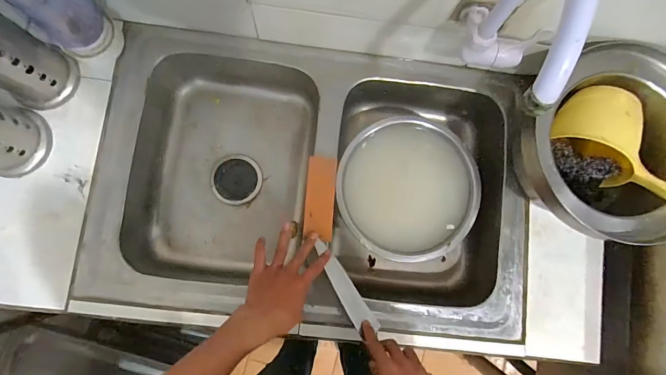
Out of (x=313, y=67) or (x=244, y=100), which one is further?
(x=244, y=100)

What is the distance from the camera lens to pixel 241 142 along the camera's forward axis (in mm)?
793

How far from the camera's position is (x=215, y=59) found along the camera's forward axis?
0.75 m

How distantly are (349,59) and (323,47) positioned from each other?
5.4 centimetres

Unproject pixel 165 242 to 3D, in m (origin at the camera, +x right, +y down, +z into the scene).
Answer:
(-0.337, 0.111, 0.741)

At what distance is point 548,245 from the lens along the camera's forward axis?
668mm

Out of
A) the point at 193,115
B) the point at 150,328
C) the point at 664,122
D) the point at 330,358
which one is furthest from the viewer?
the point at 330,358

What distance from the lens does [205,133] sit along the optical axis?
77.8 centimetres

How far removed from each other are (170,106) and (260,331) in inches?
19.32

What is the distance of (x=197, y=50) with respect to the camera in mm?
665

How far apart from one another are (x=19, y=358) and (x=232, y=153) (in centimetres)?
64.4

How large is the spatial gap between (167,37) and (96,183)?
281 millimetres

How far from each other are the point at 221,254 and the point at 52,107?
0.39 meters

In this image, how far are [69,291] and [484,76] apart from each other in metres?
0.82

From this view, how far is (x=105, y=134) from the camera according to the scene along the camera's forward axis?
641 mm

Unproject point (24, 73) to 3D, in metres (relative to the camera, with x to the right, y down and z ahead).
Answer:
(-0.455, -0.168, 0.542)

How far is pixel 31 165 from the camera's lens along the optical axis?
2.006 feet

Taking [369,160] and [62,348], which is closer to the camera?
[369,160]

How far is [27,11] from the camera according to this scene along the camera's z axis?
20.75 inches

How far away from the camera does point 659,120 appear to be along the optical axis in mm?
582

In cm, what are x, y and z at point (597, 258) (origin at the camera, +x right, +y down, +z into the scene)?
(48.7, 13.1, 67.1)

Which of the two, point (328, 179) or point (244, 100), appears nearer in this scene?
point (328, 179)

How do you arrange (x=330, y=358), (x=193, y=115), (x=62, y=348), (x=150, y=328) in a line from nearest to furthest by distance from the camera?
(x=193, y=115) → (x=62, y=348) → (x=150, y=328) → (x=330, y=358)
